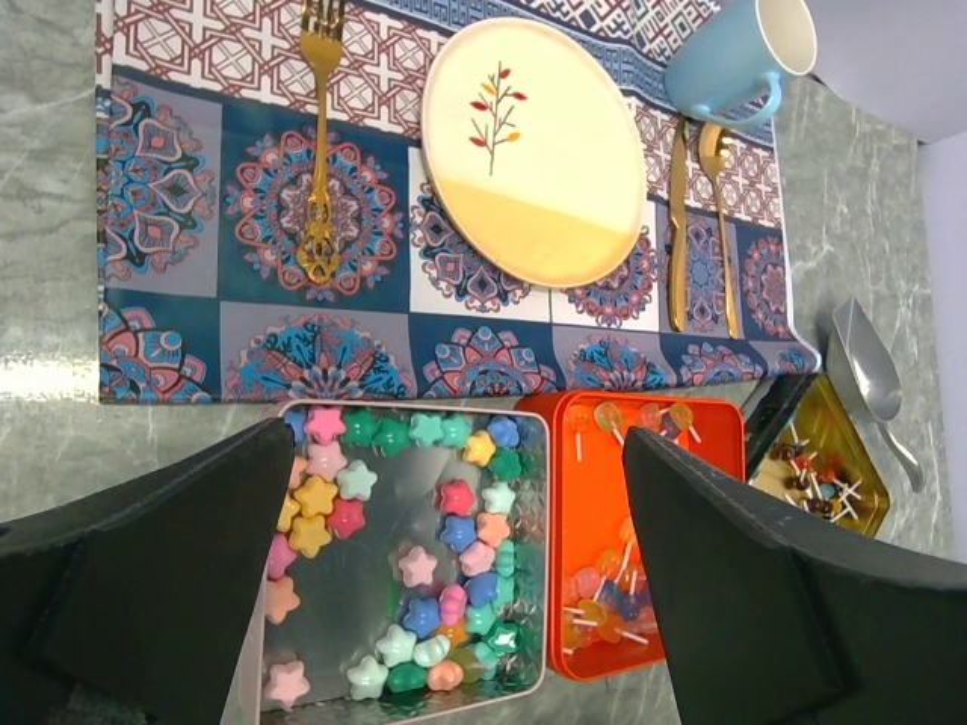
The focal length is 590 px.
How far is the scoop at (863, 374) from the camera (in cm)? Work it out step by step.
Real size ≈ 21.8 cm
Endpoints: (833, 313), (921, 488)
Apparent size = sqrt((921 - 833)^2 + (488 - 313)^2) = 196 px
Depth = focal length * real size / apparent size = 590 * 21.8 / 196 = 65.6 cm
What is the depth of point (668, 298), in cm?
51.9
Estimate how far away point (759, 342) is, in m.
0.57
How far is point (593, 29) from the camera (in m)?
0.50
